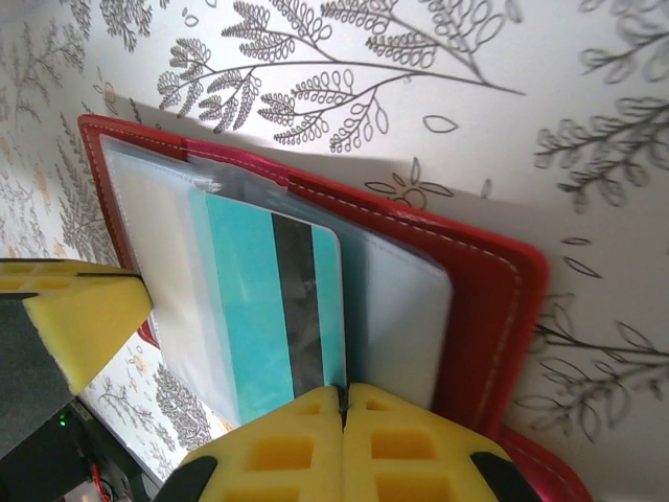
In terms of distance from the camera, does point x=172, y=253 exceed point x=305, y=41? Answer in JSON. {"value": true}
What's the length of the vector from point x=531, y=204 to point x=422, y=326 in centimetres? Answer in JSON. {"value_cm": 3.1}
Please give distance of point x=364, y=120 from point x=158, y=236. In centimetres, please. Answer in JSON. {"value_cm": 8.9}
Estimate how far from the lens point x=481, y=147 is. In centimetres, please. Answer in JSON. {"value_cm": 7.1}
depth of point x=531, y=204
In centimetres, please. Answer in JSON. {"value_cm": 6.8}
what depth is point x=364, y=120 at
In centimetres, please. Answer in JSON. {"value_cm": 8.4}
Kindly provide the distance between point x=305, y=41 and point x=481, y=147. In centimetres, please. Answer in JSON. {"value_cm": 4.5}
Depth of point x=422, y=326 from the viewer in centimetres? Answer in JSON. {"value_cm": 8.2}
